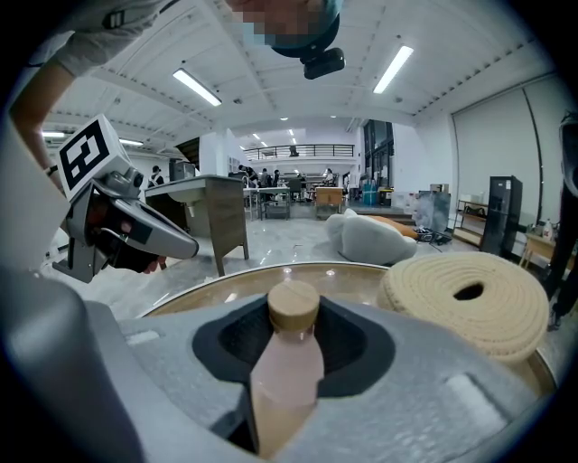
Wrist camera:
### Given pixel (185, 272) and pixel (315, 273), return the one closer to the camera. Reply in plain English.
Pixel (315, 273), I think.

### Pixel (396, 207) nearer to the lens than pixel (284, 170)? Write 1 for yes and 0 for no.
1

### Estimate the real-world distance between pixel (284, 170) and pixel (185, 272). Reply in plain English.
Around 7.99 meters.

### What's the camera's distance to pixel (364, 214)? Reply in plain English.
The camera is 3.05 meters from pixel (364, 214).

